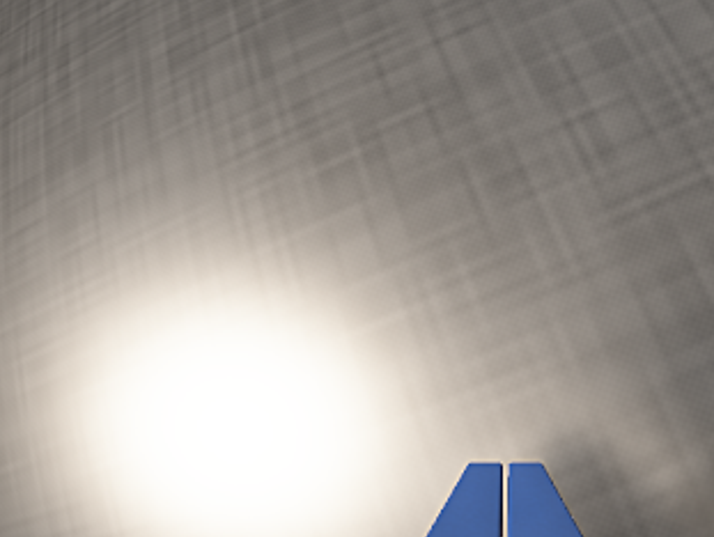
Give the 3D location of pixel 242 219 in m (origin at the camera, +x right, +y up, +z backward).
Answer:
(-0.034, 0.014, -0.214)

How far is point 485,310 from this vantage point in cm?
17.9

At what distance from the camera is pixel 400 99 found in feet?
0.68

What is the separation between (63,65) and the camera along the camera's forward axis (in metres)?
0.27

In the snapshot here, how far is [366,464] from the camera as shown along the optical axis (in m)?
0.18

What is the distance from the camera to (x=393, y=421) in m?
0.18

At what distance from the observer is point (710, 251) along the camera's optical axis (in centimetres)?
16.2

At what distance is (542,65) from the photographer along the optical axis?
7.58 inches

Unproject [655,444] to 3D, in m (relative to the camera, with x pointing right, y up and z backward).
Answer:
(0.067, -0.042, -0.155)

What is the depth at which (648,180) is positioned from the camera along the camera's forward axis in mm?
173

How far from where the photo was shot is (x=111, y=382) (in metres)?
0.22
